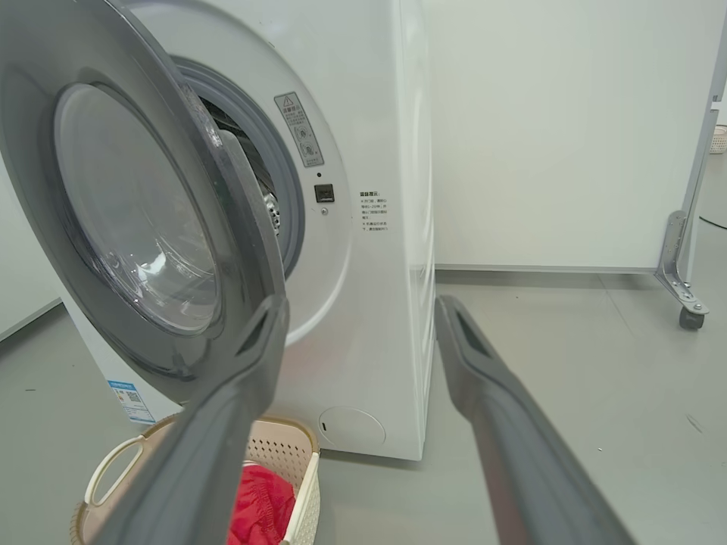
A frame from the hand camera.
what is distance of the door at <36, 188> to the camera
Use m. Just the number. 0.428
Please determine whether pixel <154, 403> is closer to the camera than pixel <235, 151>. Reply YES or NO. NO
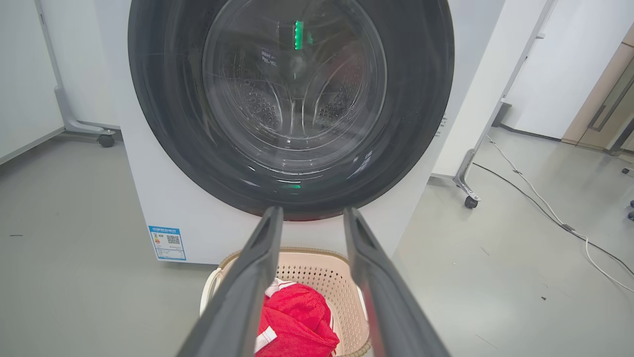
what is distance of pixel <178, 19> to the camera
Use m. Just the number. 0.297
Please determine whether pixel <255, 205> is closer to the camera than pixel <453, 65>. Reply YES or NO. NO
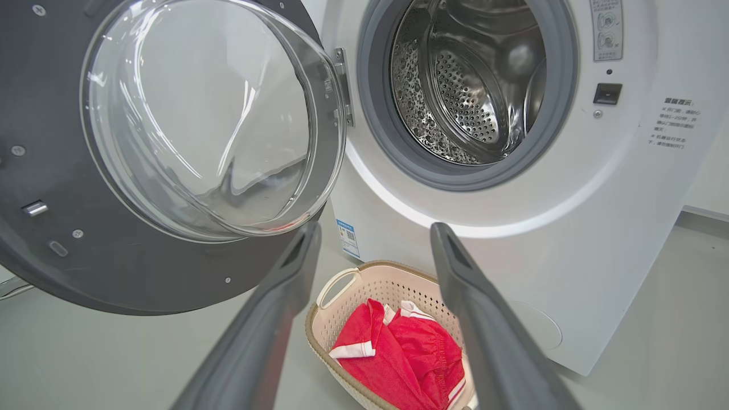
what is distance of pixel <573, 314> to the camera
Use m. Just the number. 0.412
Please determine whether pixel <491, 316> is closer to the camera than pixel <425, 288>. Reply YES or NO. YES
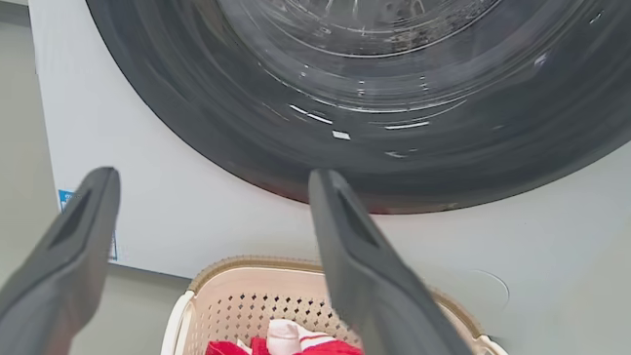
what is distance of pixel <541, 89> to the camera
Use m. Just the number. 0.385
